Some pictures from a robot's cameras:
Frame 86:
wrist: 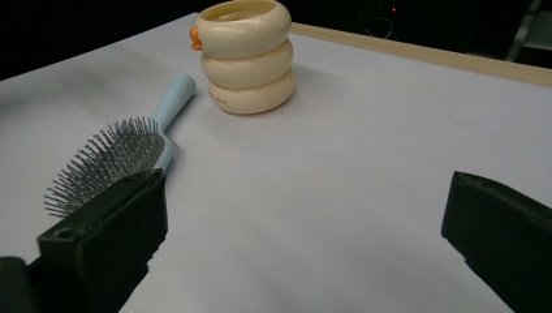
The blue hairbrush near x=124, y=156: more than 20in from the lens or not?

No

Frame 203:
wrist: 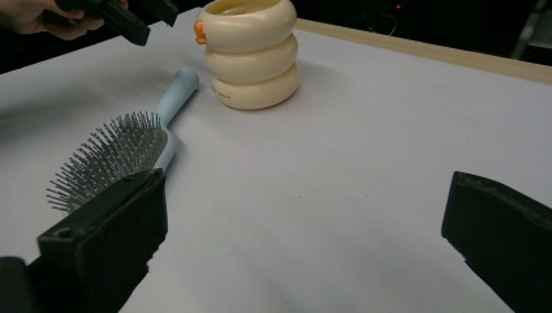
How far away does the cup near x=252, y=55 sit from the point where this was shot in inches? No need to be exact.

11

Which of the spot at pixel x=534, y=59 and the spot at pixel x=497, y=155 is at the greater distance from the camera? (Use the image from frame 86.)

spot at pixel x=534, y=59

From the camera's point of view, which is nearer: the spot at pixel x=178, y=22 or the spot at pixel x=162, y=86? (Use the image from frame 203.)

spot at pixel x=162, y=86

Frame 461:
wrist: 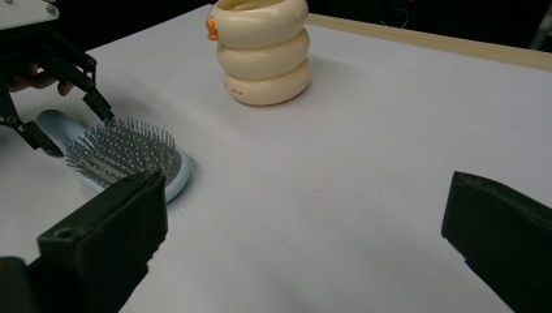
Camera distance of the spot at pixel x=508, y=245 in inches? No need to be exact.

3

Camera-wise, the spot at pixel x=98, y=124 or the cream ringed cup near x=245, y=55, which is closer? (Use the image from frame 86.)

cream ringed cup near x=245, y=55

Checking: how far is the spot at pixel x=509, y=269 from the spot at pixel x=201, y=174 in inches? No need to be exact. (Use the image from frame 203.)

9

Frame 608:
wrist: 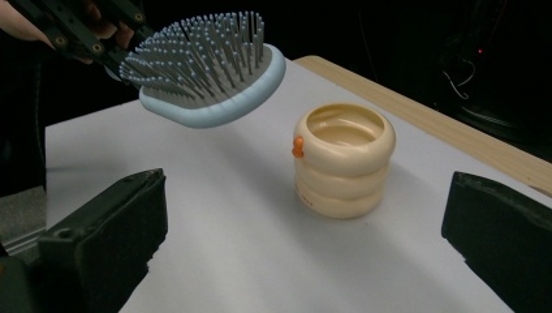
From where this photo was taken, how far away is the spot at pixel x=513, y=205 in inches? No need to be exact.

3

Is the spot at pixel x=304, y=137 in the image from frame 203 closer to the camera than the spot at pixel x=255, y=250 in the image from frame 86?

No

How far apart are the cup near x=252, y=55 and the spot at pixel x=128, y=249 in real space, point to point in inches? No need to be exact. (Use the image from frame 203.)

9

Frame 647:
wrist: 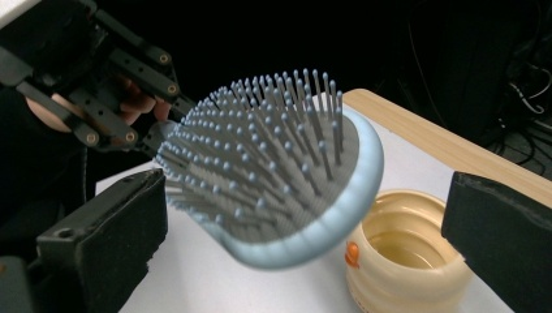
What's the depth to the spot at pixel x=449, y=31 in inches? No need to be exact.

47

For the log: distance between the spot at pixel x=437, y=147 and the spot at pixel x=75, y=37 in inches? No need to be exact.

20

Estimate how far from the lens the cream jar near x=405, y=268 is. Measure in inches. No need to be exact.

8

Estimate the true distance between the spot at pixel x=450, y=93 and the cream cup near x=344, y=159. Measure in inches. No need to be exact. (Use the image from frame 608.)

59

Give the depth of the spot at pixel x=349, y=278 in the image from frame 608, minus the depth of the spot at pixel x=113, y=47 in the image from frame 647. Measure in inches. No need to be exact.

3

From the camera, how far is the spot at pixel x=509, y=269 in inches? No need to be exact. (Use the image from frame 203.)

3

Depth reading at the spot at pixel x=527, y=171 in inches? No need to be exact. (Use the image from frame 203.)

8

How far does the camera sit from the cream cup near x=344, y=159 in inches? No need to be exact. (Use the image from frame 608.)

10

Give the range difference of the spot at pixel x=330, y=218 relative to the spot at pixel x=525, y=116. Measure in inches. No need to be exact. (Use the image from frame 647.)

-47

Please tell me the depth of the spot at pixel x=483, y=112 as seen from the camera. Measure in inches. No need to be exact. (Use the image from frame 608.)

63

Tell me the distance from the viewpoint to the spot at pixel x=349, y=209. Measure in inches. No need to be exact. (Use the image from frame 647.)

3

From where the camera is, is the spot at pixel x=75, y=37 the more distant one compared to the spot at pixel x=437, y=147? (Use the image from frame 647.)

No

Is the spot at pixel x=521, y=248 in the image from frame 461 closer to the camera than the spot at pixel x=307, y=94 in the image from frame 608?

Yes

